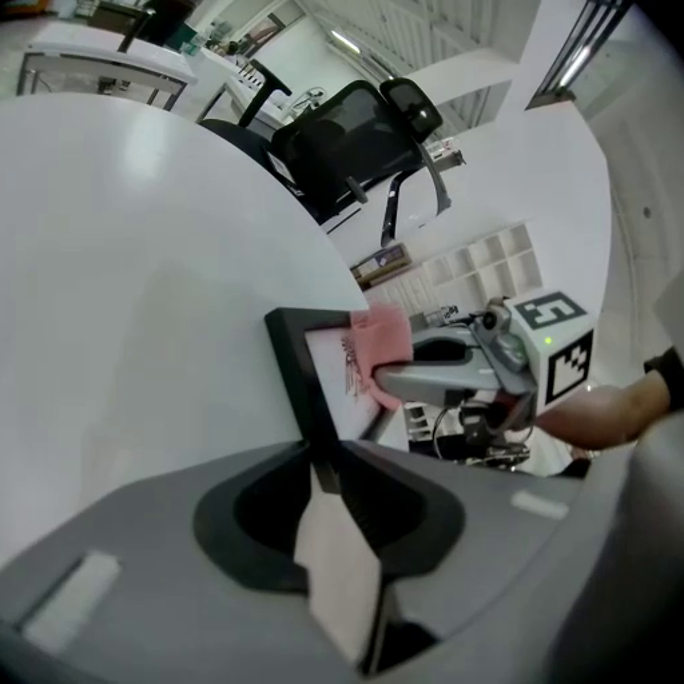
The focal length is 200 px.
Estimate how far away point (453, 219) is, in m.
1.67
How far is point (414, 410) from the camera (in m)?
2.48
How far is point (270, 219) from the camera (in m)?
0.16
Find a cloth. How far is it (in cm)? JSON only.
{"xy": [382, 329], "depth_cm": 15.8}
